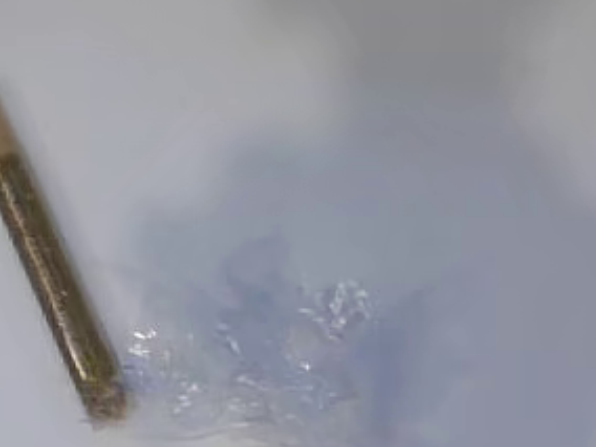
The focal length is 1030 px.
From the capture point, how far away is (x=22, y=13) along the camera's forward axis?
367mm

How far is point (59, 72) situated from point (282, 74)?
0.078 m

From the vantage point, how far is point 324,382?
33.7 cm

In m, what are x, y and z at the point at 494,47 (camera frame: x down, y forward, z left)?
(-0.059, 0.358, -0.066)

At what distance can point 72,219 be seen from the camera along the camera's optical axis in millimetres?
351

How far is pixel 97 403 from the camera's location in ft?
1.075

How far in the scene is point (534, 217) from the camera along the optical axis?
0.346 m

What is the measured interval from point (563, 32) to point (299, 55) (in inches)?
3.50

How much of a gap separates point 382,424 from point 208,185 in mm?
99

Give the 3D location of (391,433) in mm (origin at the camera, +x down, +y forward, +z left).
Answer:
(68, 333, -30)

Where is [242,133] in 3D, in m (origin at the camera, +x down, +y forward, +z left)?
(-0.031, 0.355, 0.019)

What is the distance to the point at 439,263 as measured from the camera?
34.4 centimetres

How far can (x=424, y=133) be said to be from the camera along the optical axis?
35.3 cm

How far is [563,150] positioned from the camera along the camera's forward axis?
0.350m

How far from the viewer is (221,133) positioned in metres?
0.356

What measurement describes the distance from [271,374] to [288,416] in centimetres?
1.5

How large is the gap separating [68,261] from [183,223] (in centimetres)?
4.2

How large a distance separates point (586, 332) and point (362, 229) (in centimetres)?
7.9
